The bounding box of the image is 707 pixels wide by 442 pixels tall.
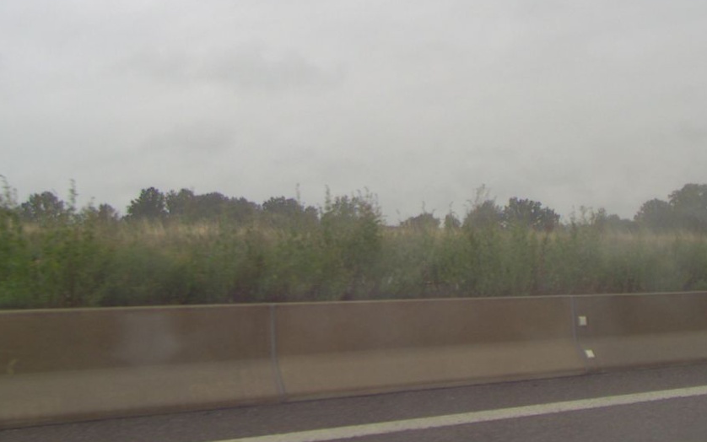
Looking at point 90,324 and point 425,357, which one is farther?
point 425,357

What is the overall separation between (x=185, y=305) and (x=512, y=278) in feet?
12.5

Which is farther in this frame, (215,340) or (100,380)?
(215,340)

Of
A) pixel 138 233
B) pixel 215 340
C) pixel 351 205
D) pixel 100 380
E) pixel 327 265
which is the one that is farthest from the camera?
pixel 351 205

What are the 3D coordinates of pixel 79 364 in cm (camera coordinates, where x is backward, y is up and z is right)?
(-645, -106, -211)

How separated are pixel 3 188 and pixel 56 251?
2.21 ft

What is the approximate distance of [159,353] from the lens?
6750 millimetres

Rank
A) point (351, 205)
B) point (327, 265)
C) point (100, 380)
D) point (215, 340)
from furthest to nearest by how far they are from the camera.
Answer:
point (351, 205), point (327, 265), point (215, 340), point (100, 380)

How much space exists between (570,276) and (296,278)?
3644 millimetres

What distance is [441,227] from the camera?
30.4 feet

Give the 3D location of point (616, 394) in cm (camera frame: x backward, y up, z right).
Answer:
(-747, -151, 238)

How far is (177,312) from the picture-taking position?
6.90 meters

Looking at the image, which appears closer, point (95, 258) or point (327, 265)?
point (95, 258)

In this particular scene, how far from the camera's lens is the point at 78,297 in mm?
6921

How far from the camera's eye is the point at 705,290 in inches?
393

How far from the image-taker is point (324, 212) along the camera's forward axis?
28.2ft

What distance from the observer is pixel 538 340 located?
28.5 feet

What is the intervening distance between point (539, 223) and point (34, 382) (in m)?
5.78

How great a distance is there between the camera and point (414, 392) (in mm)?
7614

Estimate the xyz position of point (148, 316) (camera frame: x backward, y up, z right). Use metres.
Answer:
(-6.79, -0.75, -1.66)

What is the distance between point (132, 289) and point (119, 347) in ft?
2.12

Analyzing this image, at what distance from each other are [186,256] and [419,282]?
2766 mm

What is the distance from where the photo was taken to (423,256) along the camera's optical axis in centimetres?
893
